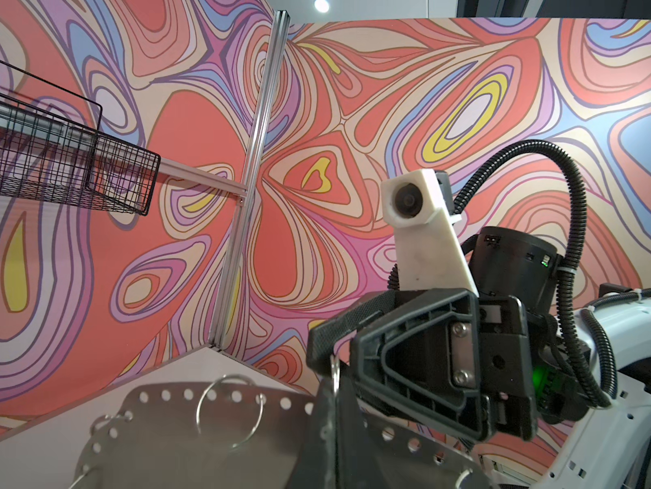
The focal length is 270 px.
pixel x=103, y=259 z-depth - 55.3 cm
nearest to cam (pixel x=512, y=293|pixel x=393, y=138) - pixel x=512, y=293
real distance pixel x=512, y=293 to pixel x=591, y=233 - 55.4 cm
camera-nearest of pixel x=591, y=233 and pixel x=18, y=401 - pixel x=18, y=401
pixel x=624, y=217 depth value - 53.8 cm
